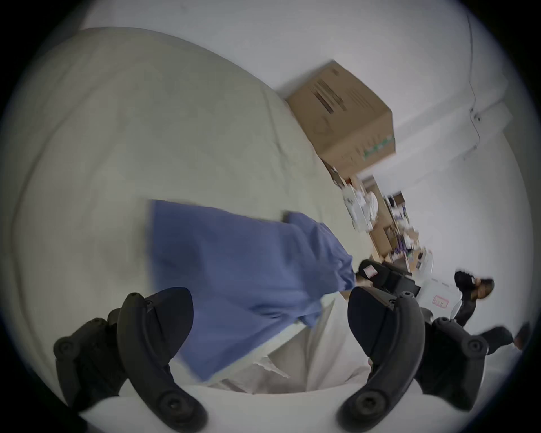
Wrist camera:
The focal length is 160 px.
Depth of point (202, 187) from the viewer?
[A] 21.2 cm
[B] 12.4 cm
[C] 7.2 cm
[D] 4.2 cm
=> A
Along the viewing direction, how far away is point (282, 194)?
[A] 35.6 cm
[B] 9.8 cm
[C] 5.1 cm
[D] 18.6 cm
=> A
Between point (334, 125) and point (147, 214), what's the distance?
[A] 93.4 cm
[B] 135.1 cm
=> A
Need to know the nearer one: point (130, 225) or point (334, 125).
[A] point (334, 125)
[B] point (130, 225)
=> B
